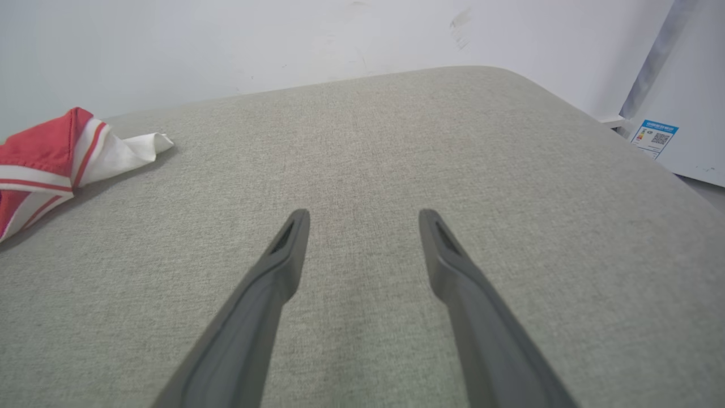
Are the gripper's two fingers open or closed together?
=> The two fingers are open, with a gap between them.
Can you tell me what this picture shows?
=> Two dark gripper fingers reach over a mostly bare greyish-beige surface with a red and white cloth at the left edge, a pale wall behind, and a white panel with a blue and white label at the right.
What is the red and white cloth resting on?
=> It is resting on the flat greyish-beige surface.
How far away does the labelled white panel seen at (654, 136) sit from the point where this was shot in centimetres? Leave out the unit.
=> 60.6
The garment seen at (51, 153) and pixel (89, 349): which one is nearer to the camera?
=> pixel (89, 349)
